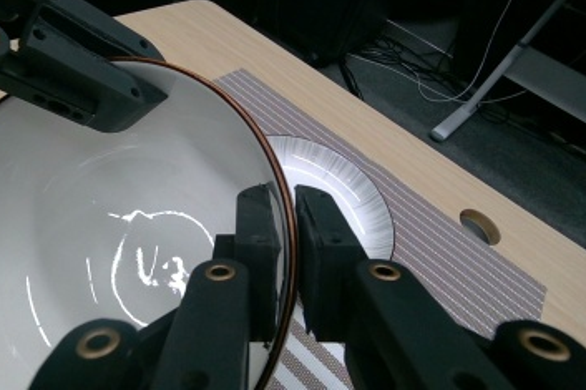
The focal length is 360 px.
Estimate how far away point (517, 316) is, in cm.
34.7
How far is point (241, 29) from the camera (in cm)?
58.6
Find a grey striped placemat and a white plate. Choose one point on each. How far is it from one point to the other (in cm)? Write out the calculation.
Grey striped placemat: pixel (487, 292), depth ≈ 35.6 cm
White plate: pixel (316, 166), depth ≈ 39.1 cm
Offset in the image plane ≈ 20.8 cm
Depth offset = 39.1 − 35.6 = 3.5 cm
Distance = √(offset in the image plane² + depth offset²) = √(20.8² + 3.5²) = 21.1 cm
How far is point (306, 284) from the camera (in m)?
0.075
